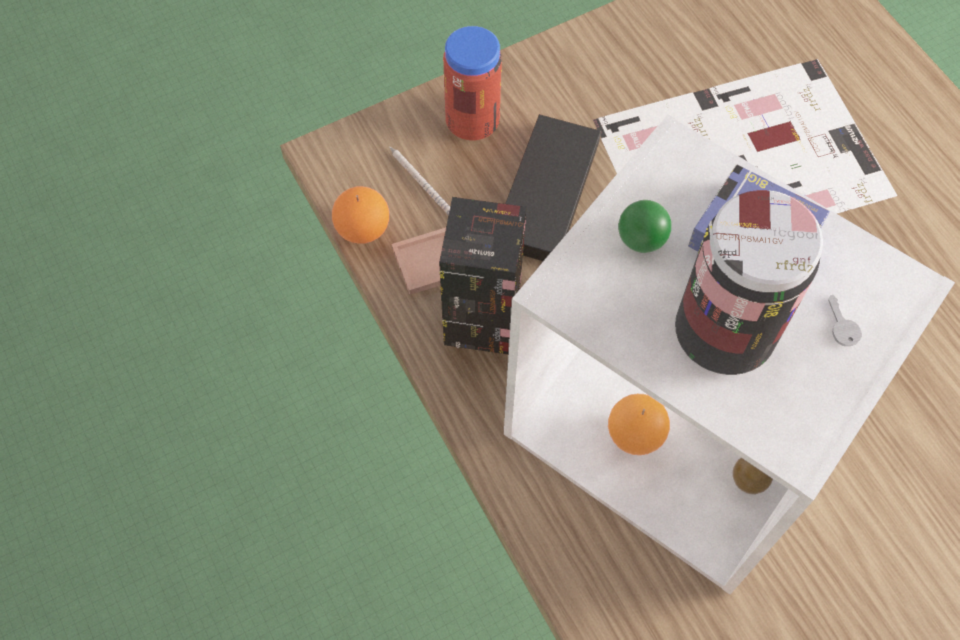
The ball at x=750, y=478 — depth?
111 centimeters
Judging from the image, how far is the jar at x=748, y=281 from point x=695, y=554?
45 centimeters
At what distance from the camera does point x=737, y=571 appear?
104 centimeters
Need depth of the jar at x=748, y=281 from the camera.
75 centimeters
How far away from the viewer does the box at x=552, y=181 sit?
129 centimeters
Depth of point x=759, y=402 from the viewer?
87 centimeters
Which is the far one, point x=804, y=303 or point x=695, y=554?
point x=695, y=554
